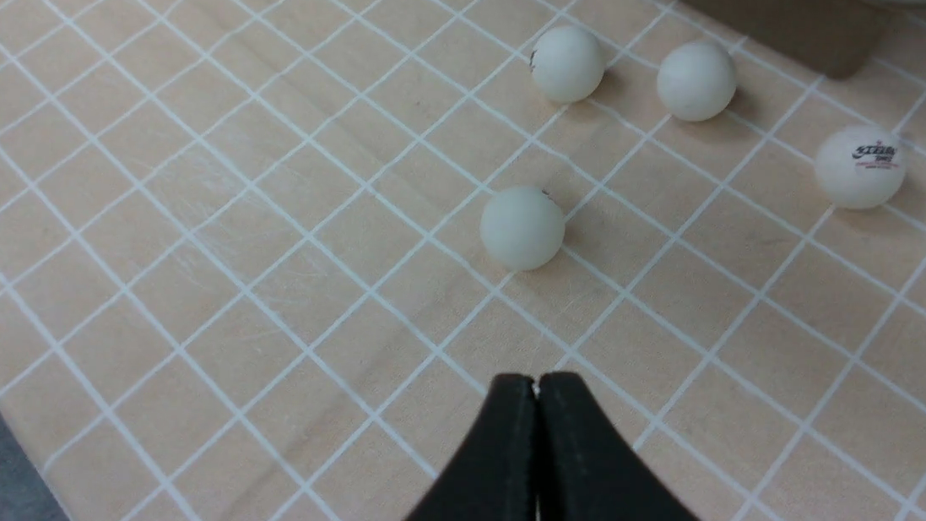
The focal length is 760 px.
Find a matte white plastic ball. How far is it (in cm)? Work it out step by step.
Location: (522, 226)
Opposite edges: (492, 198), (552, 257)
Apparent size = √((552 - 492)² + (257 - 198)²) = 84 px
True size ≈ 3.9 cm
Depth = focal length · true size / apparent size = 760 · 3.9 / 84 = 35.3 cm
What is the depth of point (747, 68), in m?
0.425
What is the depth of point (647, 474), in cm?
8.5
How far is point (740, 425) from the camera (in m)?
0.327
